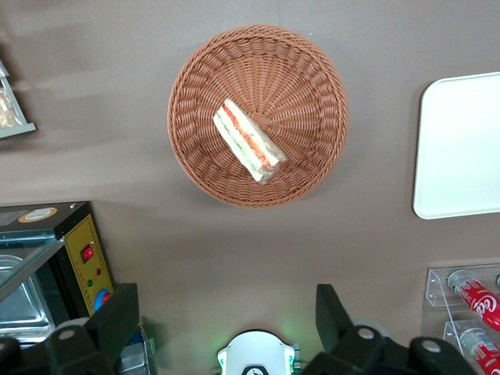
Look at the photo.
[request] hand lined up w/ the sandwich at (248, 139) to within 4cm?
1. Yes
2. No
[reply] 2.
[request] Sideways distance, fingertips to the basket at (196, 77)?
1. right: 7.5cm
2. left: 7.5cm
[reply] 2.
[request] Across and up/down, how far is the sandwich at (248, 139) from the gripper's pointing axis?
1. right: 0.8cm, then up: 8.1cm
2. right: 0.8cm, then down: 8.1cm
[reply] 1.
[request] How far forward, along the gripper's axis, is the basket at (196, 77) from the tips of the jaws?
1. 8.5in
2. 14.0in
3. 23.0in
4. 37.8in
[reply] 2.
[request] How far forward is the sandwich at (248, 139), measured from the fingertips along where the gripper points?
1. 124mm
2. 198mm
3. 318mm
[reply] 3.
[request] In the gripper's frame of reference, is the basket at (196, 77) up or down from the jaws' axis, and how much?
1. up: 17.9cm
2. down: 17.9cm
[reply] 1.
